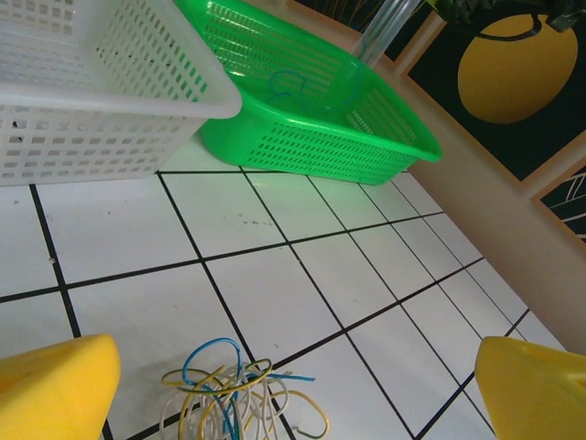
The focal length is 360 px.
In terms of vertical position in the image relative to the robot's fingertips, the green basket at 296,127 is further up.
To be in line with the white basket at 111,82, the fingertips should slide 18.4 cm left.
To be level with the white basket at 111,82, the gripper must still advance 31.5 cm.
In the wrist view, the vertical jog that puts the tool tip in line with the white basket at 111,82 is 3.7 cm up.
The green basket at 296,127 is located 29.6 cm from the end effector's fingertips.
